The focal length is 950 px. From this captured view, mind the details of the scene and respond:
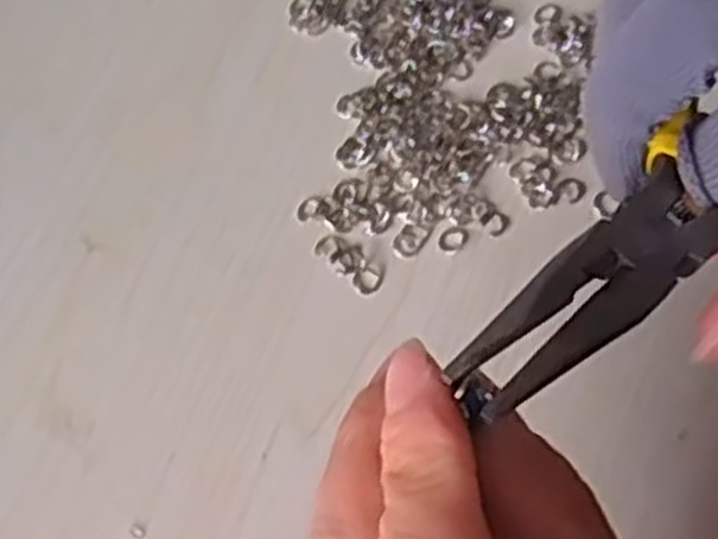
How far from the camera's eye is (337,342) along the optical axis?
27.4 centimetres

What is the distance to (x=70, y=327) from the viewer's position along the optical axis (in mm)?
271

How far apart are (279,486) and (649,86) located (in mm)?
147

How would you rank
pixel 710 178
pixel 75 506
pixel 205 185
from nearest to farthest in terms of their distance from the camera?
pixel 710 178
pixel 75 506
pixel 205 185

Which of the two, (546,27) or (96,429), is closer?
(96,429)

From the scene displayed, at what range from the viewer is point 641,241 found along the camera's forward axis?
16.9cm

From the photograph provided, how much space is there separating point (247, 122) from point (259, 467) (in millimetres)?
106

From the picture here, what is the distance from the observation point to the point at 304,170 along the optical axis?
0.289 metres

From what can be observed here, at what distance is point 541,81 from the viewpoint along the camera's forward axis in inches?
11.82

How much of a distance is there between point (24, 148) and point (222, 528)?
0.431ft

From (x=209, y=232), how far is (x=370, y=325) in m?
0.056

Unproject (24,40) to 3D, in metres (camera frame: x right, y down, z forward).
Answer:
(-0.110, -0.075, 0.301)

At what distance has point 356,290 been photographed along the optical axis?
0.279m

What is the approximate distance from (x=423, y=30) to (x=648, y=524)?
158 mm

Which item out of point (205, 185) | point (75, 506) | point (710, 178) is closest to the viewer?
point (710, 178)

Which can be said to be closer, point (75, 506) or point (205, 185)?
point (75, 506)

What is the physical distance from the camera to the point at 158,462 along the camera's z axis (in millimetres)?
263

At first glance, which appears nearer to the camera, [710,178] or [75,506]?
[710,178]

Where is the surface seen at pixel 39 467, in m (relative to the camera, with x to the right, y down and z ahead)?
(-0.089, 0.055, 0.259)

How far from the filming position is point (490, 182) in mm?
289

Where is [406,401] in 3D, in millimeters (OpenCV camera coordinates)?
(7, 21, 153)

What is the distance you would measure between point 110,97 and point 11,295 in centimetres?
7.1

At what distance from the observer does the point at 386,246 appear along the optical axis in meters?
0.283
